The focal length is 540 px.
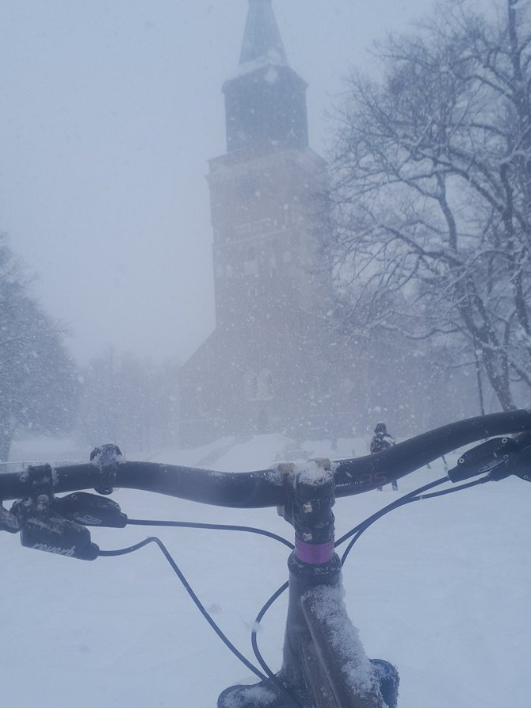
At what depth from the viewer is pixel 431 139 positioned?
14742mm

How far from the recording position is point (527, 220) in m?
14.8

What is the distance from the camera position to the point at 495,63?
48.7ft

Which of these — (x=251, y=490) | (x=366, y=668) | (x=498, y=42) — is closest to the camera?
(x=366, y=668)

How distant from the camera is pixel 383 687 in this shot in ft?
4.78

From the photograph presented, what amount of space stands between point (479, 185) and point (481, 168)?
580 millimetres

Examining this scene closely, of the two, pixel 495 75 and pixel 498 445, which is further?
pixel 495 75

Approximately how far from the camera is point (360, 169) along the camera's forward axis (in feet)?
51.1

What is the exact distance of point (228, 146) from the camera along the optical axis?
4492 cm

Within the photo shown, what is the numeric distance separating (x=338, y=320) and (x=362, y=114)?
6004 mm

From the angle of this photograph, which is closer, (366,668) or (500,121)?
(366,668)

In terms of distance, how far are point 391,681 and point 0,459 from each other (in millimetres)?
30870

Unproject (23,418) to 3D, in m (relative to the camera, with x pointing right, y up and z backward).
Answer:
(-11.78, -3.12, -25.90)

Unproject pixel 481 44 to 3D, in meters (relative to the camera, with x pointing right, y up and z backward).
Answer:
(5.97, 8.55, -15.00)

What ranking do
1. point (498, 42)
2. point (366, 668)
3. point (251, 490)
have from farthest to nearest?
point (498, 42), point (251, 490), point (366, 668)

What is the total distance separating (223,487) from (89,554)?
37 centimetres

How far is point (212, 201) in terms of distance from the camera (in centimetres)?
4529

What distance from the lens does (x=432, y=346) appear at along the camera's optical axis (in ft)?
66.4

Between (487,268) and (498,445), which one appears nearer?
(498,445)

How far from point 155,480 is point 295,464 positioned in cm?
39

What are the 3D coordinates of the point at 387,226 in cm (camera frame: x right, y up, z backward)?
(348, 363, -1535)

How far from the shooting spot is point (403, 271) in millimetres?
15669

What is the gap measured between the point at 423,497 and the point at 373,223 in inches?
577
